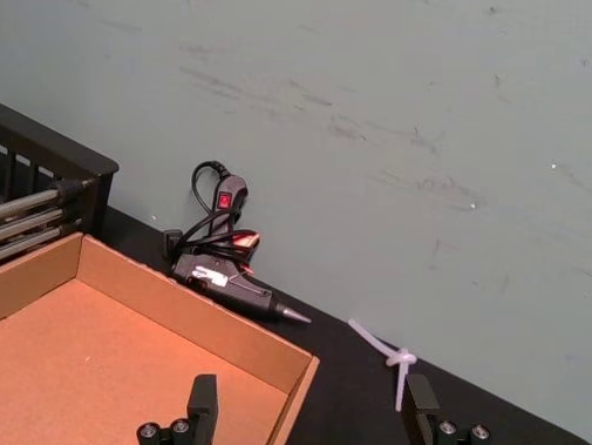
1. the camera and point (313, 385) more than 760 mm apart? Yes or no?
No.
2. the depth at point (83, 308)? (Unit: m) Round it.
0.33 m.
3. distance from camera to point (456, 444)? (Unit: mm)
147 mm.
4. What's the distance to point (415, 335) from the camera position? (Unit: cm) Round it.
42 cm.
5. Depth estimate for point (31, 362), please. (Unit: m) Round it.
0.27 m.
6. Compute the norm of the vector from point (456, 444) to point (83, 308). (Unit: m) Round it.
0.28 m.
